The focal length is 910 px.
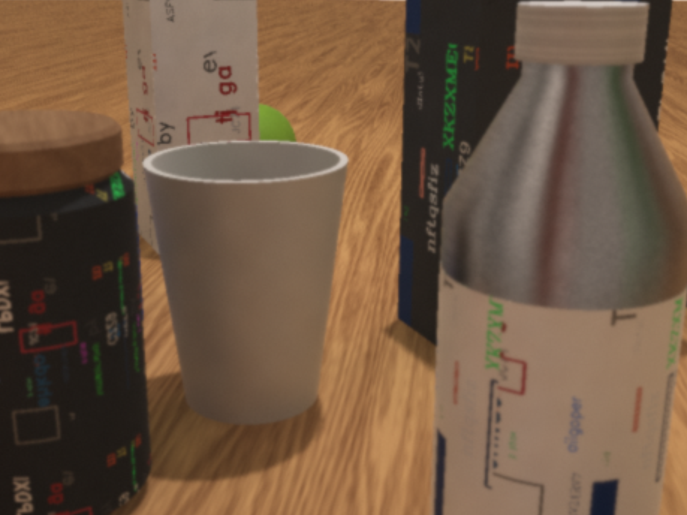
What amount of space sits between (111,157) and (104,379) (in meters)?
0.068

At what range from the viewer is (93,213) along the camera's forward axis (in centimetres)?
26.2

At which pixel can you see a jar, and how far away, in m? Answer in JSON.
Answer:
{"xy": [26, 318], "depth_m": 0.258}

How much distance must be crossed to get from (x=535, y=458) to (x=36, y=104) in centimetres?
108.3

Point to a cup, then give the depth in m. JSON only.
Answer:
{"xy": [247, 270], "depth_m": 0.332}

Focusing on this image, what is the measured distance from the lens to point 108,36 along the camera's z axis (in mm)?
2281

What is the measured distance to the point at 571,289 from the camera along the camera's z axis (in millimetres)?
209

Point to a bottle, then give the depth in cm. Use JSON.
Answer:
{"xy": [559, 327], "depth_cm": 21.2}

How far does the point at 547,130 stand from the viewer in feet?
0.697

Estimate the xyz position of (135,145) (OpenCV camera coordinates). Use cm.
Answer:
(-13.5, -7.2, 58.6)

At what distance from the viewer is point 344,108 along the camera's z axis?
1.143 metres

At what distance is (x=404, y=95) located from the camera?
1.415 ft

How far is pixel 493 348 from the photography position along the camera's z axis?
8.72 inches

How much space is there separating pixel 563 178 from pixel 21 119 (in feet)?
0.567

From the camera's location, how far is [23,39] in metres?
2.194

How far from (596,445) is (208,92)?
14.79 inches

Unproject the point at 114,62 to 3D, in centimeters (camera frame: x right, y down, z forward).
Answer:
(-42.8, -36.5, 168.4)

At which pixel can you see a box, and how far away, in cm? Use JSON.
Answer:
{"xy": [187, 35], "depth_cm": 52.4}
